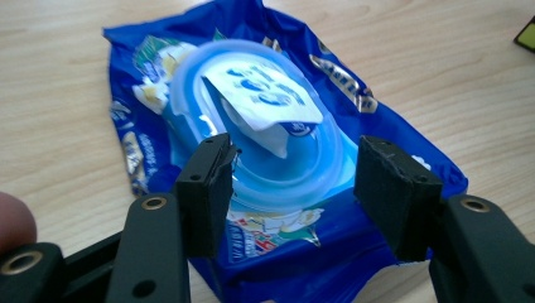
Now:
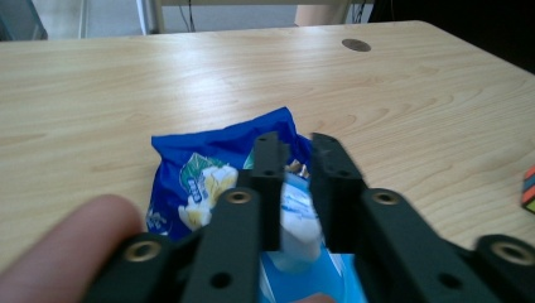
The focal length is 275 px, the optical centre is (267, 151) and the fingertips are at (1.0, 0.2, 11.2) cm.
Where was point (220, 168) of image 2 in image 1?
[178, 47]
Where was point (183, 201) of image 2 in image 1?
[138, 81]
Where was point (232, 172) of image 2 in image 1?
[191, 48]
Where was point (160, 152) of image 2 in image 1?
[112, 40]
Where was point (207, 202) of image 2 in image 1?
[165, 79]
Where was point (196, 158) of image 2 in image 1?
[151, 41]
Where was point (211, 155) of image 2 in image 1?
[169, 38]
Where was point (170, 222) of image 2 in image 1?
[134, 112]
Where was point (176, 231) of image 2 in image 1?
[142, 118]
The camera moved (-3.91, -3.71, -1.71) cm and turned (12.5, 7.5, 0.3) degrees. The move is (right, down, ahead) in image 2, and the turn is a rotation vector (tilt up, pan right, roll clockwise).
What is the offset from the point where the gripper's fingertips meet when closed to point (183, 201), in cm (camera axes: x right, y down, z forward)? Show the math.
Same point in image 1: (138, 81)
Lens distortion: small
Without the rotation = (138, 81) rotated by (-12.5, -7.5, -0.3) degrees = (96, 141)
Parallax in x = 96 - 183 = -87 px
Pixels from centre = 96 - 267 = -171 px
Depth = (focal length * move right - pixels from centre * move ahead) / parallax = (275 * (-3.91) - (-171) * (-1.71)) / (-87) = (-1075.25 - 292.41) / (-87) = -1367.66 / (-87) = 15.7 cm
Right of the camera = (x - centre x) * depth / focal length = (183 - 267) * 15.7 / 275 = -4.8 cm
Down from the camera = (y - centre y) * depth / focal length = (201 - 151) * 15.7 / 275 = 2.9 cm
Offset = (right, down, depth) - fingertips = (-4.8, 2.9, 15.7) - (1.0, 0.2, 11.2) = (-5.8, 2.7, 4.5) cm
Between the fingers? no
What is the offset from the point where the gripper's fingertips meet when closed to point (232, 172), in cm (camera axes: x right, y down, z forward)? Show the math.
Same point in image 1: (191, 48)
Lens distortion: small
Without the rotation = (191, 48) rotated by (-12.5, -7.5, -0.3) degrees = (156, 110)
Parallax in x = 156 - 232 = -76 px
Pixels from centre = 156 - 267 = -111 px
Depth = (focal length * move right - pixels from centre * move ahead) / parallax = (275 * (-3.91) - (-111) * (-1.71)) / (-76) = (-1075.25 - 189.81) / (-76) = -1265.06 / (-76) = 16.6 cm
Right of the camera = (x - centre x) * depth / focal length = (232 - 267) * 16.6 / 275 = -2.1 cm
Down from the camera = (y - centre y) * depth / focal length = (172 - 151) * 16.6 / 275 = 1.3 cm
Offset = (right, down, depth) - fingertips = (-2.1, 1.3, 16.6) - (1.0, 0.2, 11.2) = (-3.1, 1.1, 5.4) cm
Between the fingers? no
